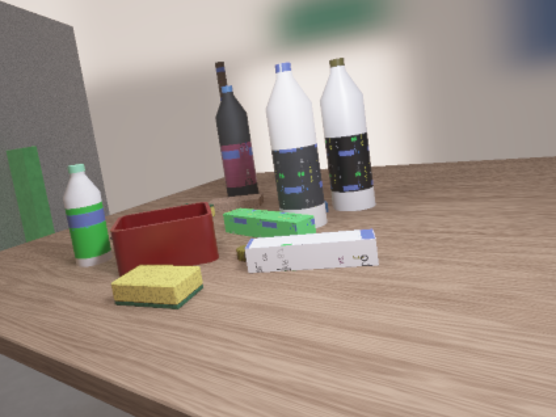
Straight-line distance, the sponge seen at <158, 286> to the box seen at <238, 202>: 21.4 inches.
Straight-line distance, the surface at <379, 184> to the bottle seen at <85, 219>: 28.8 inches.
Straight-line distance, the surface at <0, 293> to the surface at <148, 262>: 10.2 inches.
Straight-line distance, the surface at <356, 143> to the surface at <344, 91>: 4.2 inches.
